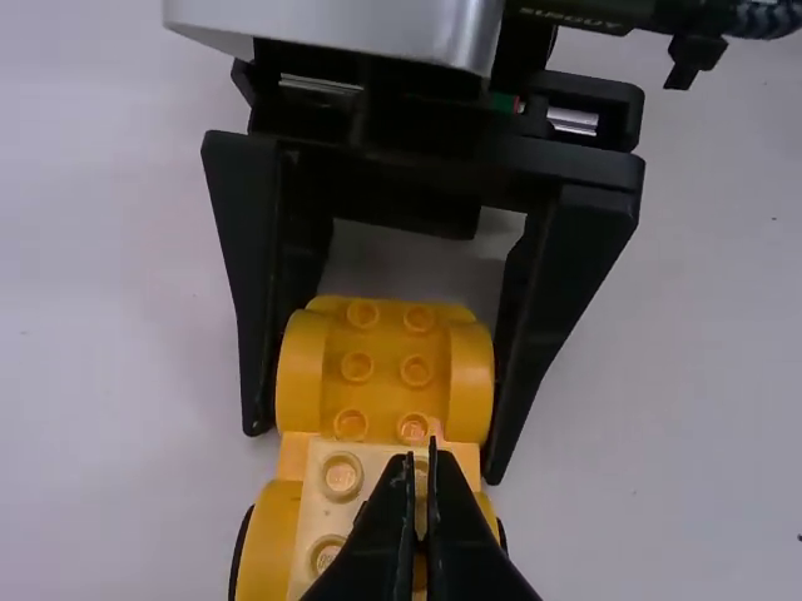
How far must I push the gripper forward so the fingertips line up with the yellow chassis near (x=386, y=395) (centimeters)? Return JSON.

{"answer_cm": 3.3}

